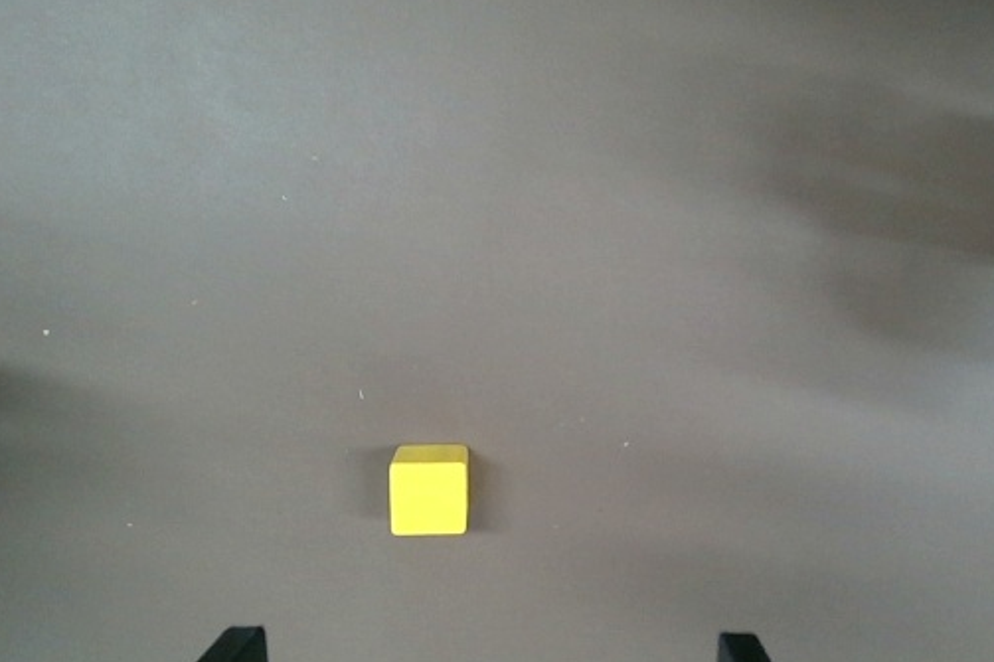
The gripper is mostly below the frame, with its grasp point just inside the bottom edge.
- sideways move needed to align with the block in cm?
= left: 6.5
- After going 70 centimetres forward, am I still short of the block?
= no
